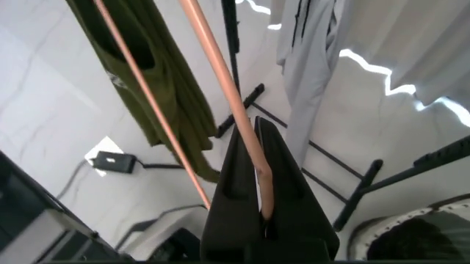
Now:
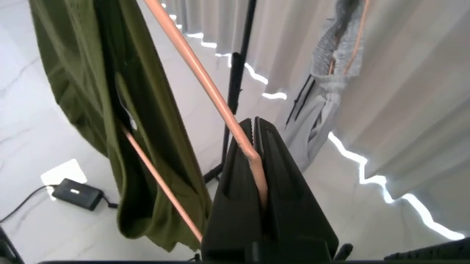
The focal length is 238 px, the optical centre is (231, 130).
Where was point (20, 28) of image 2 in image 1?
[12, 19]
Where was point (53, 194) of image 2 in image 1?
[93, 166]
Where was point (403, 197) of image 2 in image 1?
[436, 101]
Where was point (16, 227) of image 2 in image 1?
[74, 198]
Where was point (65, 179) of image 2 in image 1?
[100, 151]
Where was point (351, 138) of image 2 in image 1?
[372, 51]
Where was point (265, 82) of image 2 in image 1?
[268, 12]
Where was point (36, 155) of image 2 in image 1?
[68, 136]
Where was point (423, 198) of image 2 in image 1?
[459, 98]
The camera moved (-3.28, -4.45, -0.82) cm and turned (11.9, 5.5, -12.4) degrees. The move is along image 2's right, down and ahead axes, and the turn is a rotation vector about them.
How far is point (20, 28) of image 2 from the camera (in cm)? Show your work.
Match in image 1: (12, 19)
Lens distortion: small
Without the rotation = (12, 19) rotated by (-11.9, -5.5, 12.4) degrees = (15, 22)
Disparity in y = 22 - 28 = -6 px, too small to triangulate
Depth ≈ 177.4 cm
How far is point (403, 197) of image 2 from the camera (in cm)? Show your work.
Match in image 1: (436, 101)
Lens distortion: small
Without the rotation = (436, 101) rotated by (-11.9, -5.5, 12.4) degrees = (398, 190)
Disparity in y = 190 - 197 = -7 px, too small to triangulate
Depth ≈ 132.9 cm
